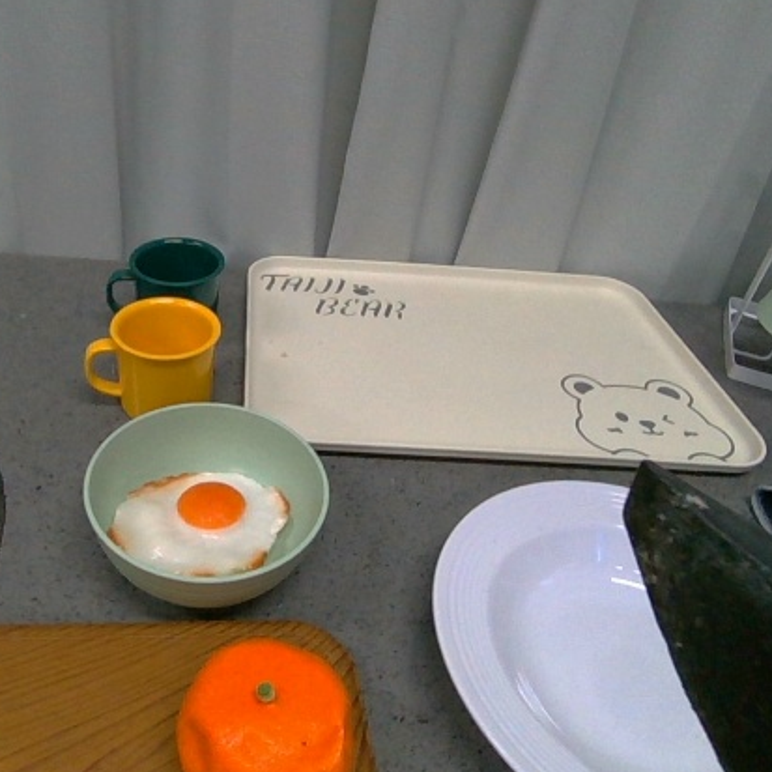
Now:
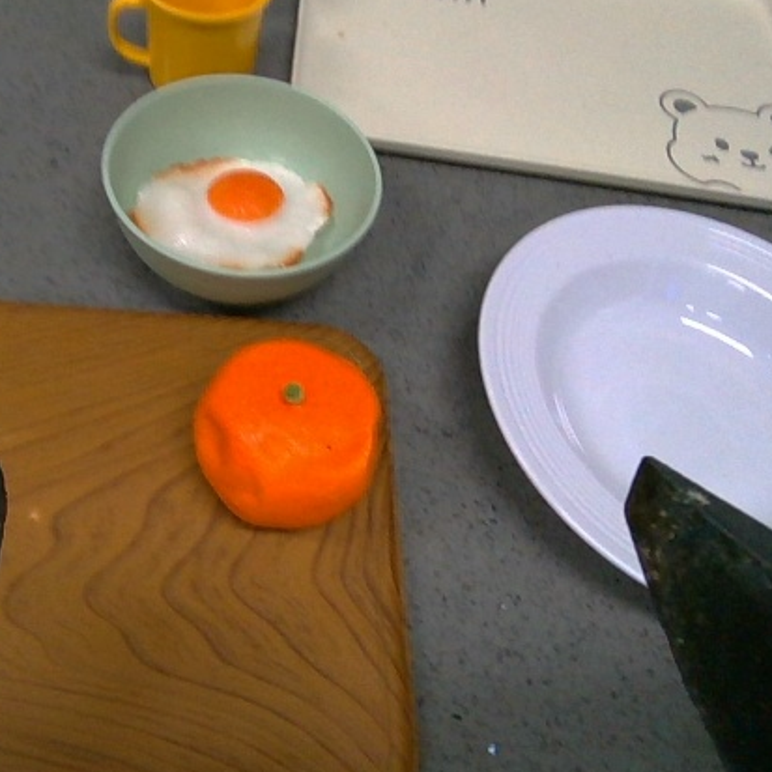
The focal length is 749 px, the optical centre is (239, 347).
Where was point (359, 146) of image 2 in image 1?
[306, 453]
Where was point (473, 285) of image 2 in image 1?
[427, 567]
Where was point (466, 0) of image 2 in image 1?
[386, 318]
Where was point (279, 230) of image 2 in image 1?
[244, 535]
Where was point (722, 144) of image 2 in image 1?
[622, 417]
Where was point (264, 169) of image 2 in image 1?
[226, 479]
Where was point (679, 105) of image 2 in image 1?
[579, 387]
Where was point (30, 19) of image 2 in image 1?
[17, 364]
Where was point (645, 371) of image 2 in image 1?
[597, 635]
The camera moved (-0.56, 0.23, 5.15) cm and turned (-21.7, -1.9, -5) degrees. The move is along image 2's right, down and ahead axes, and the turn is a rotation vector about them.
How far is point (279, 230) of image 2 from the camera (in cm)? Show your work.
Match in image 1: (244, 535)
Lens distortion: small
Corrected for the turn = (244, 535) rotated by (21.7, 1.9, 5) degrees = (265, 248)
Parallax in y = 248 - 230 = 18 px
Pixels from centre = 248 - 347 = -99 px
Depth = (focal length · move down - pixels from centre · move ahead) / parallax = (749 · 0.23 - (-99) · 5.15) / 18 = (172.27 - (-509.85)) / 18 = 682.12 / 18 = 37.9 cm
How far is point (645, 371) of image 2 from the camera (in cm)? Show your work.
Match in image 1: (597, 635)
Lens distortion: small
Corrected for the turn = (597, 635) rotated by (21.7, 1.9, 5) degrees = (587, 369)
Parallax in x = 587 - 645 = -58 px
Pixels from centre = 587 - 239 = 348 px
Depth = (focal length · move right - pixels from centre · move ahead) / parallax = (749 · (-0.56) - 348 · 5.15) / (-58) = (-419.44 - 1792.2) / (-58) = -2211.64 / (-58) = 38.1 cm
